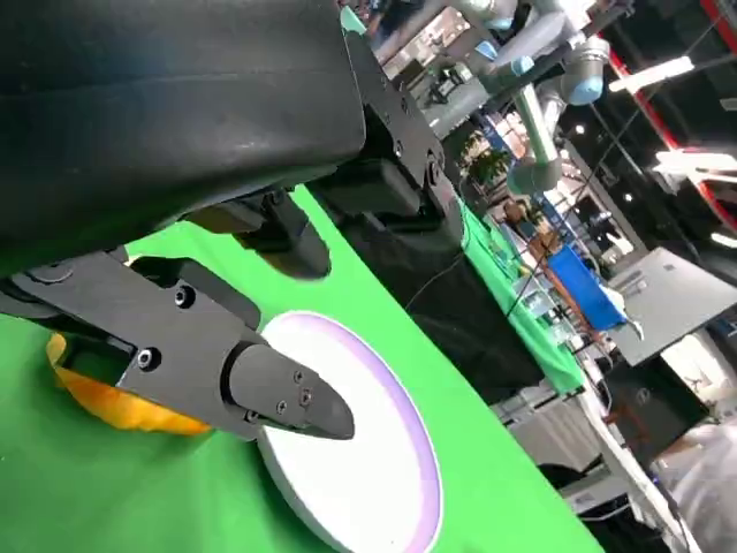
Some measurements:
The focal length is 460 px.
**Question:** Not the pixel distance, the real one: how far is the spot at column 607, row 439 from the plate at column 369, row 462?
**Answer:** 108.6 centimetres

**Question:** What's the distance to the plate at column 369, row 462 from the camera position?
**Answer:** 34.7 centimetres

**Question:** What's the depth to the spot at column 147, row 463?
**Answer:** 21.5 centimetres

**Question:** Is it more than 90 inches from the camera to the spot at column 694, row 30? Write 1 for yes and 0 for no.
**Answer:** 1

